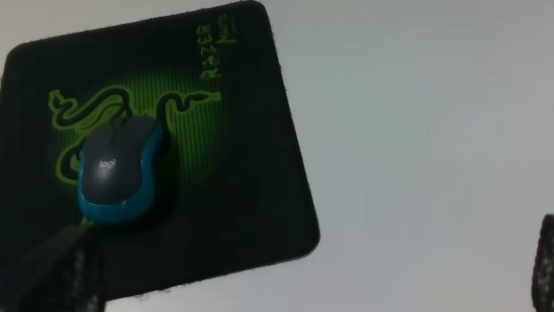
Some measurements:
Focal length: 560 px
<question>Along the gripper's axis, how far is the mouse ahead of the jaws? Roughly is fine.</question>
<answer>About 26 cm.</answer>
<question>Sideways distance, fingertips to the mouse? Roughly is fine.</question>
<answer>From here, 13 cm to the left.</answer>
